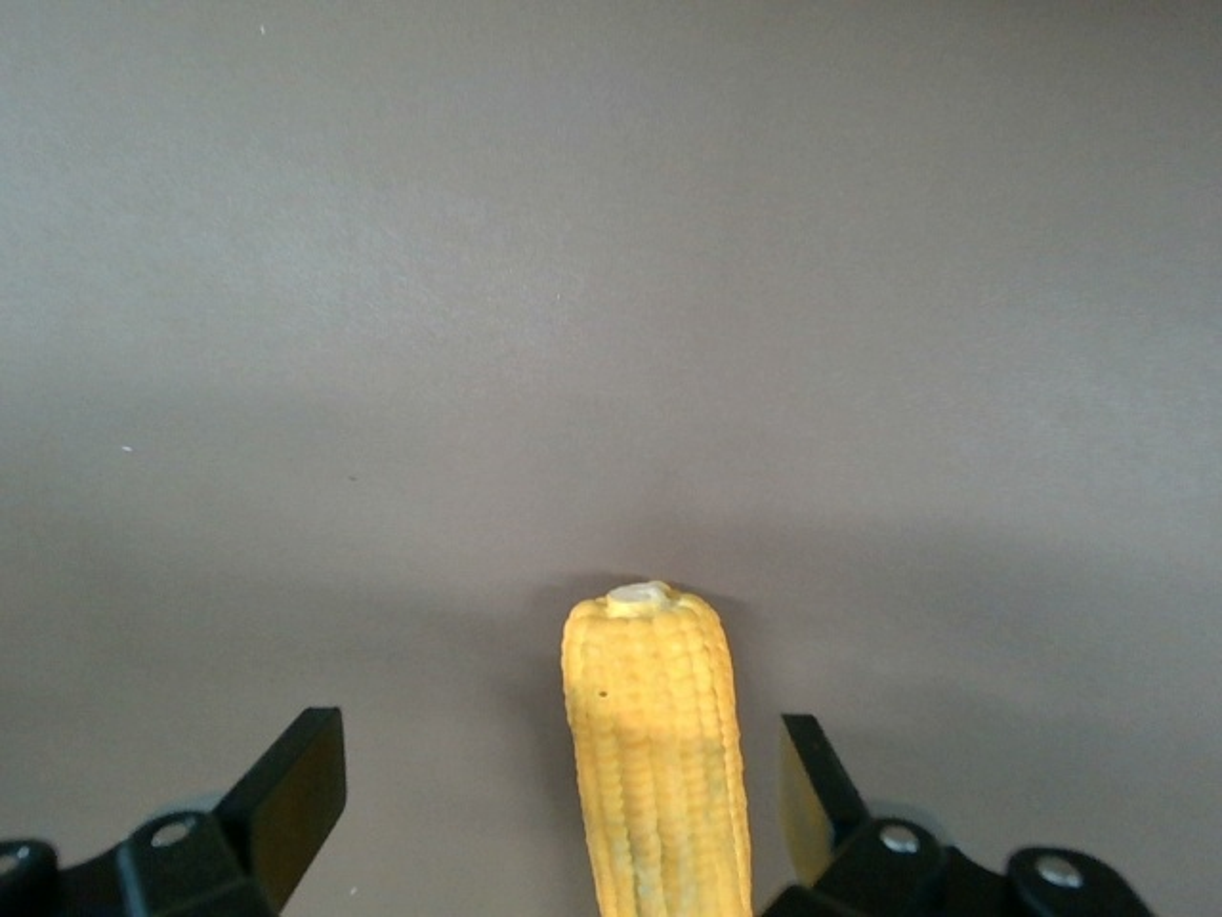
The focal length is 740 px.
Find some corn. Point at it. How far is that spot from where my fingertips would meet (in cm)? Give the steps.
Where the fingertips would meet: pixel (567, 730), depth ≈ 16.4 cm
Corn: pixel (646, 650), depth ≈ 19.9 cm
Forward = object depth - fingertip depth = 19.9 - 16.4 = 3.5 cm
Right of the fingertips ≈ 1.9 cm
Down from the fingertips ≈ -0.9 cm
Total distance = √(forward² + right² + down²) = √(3.5² + 1.9² + (-0.9)²) = 4.1 cm
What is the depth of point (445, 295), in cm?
23.8
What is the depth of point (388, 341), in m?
0.24
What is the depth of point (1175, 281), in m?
0.22
